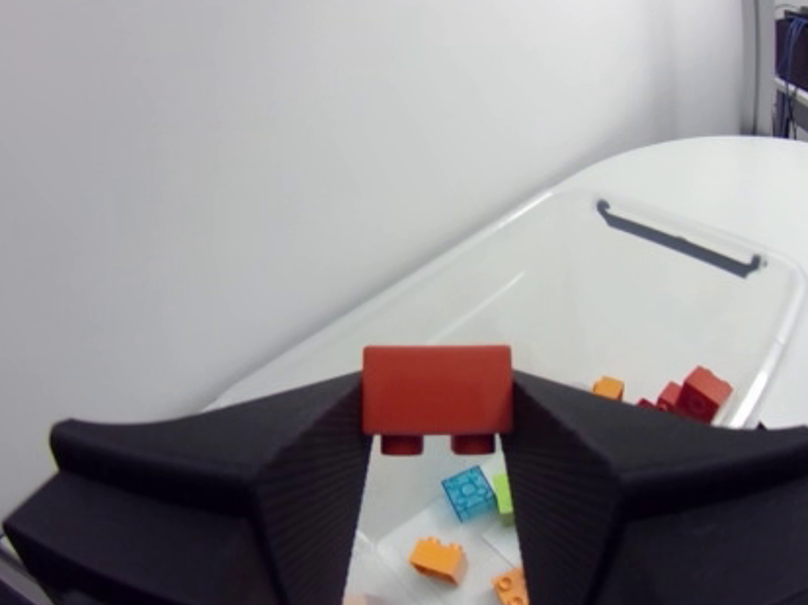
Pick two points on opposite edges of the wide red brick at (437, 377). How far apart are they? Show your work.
True span ≈ 2.0 cm
Endpoints: (437, 346), (437, 434)
Apparent span = 434 - 346 = 88 px
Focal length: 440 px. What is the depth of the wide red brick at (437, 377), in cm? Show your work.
Depth = focal length · true span / apparent span = 440 · 2.0 / 88 = 10.0 cm
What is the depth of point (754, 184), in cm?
56.5
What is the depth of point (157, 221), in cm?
36.4
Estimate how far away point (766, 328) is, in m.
0.206
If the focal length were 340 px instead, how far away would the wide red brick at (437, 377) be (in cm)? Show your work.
Depth = focal length · true span / apparent span = 340 · 2.0 / 88 = 7.7 cm
